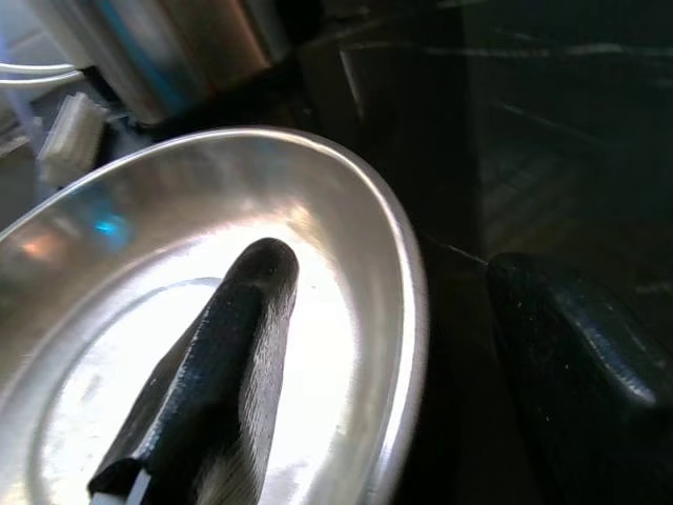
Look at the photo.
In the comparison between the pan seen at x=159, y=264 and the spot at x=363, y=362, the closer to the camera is the spot at x=363, y=362.
